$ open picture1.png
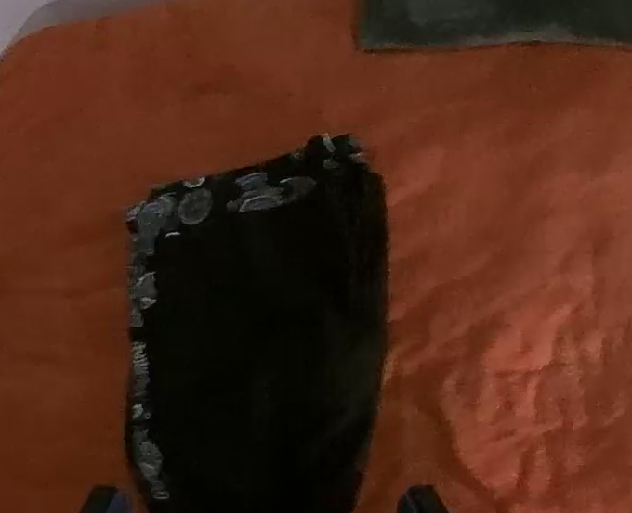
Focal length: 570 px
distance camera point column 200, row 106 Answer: 862 millimeters
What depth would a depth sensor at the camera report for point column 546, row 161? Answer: 664 millimeters
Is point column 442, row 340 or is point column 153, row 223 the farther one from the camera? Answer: point column 153, row 223
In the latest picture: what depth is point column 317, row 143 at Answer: 725 millimeters
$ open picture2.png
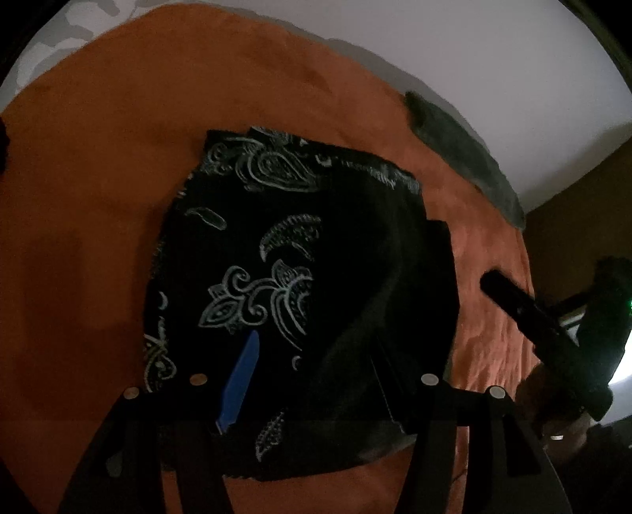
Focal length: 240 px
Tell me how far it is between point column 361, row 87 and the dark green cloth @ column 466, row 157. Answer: 326 millimeters
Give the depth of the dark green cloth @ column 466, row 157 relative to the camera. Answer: 500 millimeters
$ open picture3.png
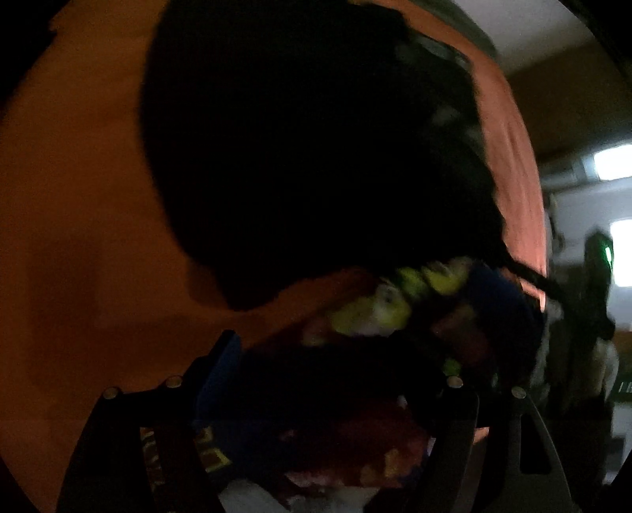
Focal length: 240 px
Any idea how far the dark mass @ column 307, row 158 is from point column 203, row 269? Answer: 133 millimeters
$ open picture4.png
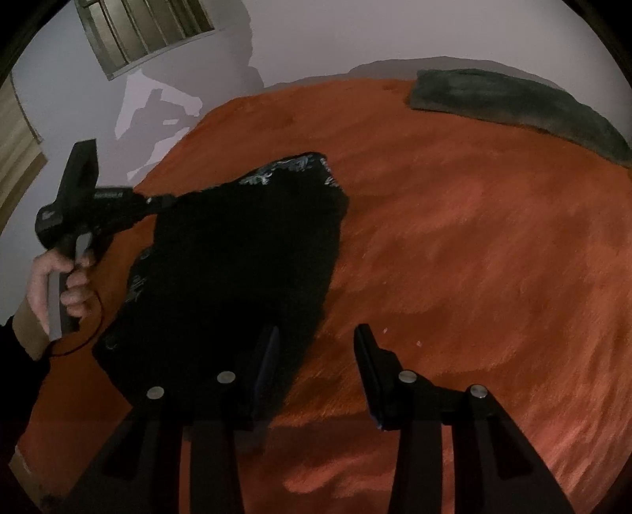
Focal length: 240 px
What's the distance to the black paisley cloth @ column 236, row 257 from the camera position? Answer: 196 millimeters
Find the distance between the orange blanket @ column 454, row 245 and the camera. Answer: 184 millimeters
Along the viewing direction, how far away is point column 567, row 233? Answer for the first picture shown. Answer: 606 millimeters
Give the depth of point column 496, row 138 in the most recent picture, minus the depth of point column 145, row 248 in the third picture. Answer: 102 millimeters
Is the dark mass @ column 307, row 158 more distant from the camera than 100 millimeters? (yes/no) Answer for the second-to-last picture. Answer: yes
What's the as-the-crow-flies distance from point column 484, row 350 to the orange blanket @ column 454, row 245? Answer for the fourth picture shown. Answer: 93 millimeters
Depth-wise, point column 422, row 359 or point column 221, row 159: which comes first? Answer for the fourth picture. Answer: point column 422, row 359
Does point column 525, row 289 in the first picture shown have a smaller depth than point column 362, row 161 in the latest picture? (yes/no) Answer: no
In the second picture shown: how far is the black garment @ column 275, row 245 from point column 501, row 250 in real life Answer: 567 millimeters
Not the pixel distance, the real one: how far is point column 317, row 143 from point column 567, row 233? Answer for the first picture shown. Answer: 329 millimeters
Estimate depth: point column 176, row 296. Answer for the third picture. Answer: 169 millimeters
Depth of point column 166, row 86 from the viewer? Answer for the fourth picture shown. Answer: 546 millimeters
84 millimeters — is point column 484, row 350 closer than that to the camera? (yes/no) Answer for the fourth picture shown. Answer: no
